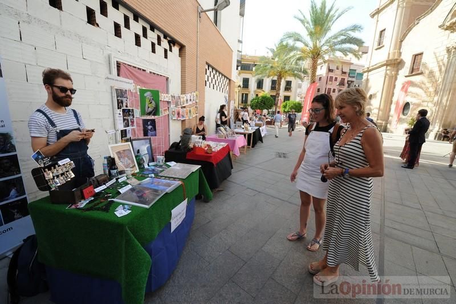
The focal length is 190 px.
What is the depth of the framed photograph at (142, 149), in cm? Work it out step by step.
Edges: (145, 137), (145, 163)
Physical span: about 33.2 cm
Apparent span = 163 - 137 = 26 px
Depth = focal length * physical span / apparent span = 190 * 33.2 / 26 = 242.6 cm
